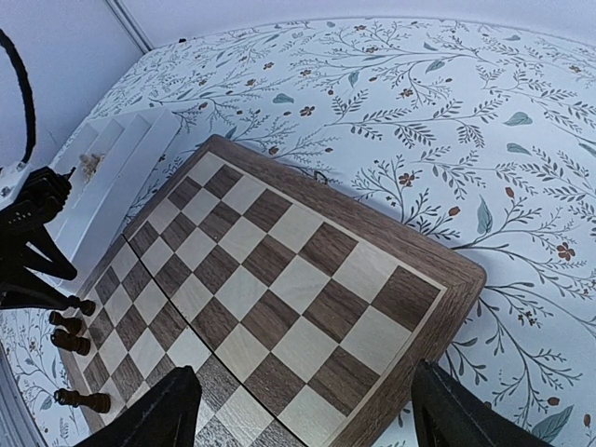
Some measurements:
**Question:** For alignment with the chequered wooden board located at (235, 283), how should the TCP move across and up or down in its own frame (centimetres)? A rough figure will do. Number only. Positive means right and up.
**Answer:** [-5, -4]

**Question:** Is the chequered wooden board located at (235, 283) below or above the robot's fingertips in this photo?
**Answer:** above

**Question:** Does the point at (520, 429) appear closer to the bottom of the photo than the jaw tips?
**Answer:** yes

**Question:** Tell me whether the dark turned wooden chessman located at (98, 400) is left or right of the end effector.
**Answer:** left

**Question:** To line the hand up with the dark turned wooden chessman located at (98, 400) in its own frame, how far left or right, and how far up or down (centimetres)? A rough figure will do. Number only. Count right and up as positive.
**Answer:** [-16, -12]

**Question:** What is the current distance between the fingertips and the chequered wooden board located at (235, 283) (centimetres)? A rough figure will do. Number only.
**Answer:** 13

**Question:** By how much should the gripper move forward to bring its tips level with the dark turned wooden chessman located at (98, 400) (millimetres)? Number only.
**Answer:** 48

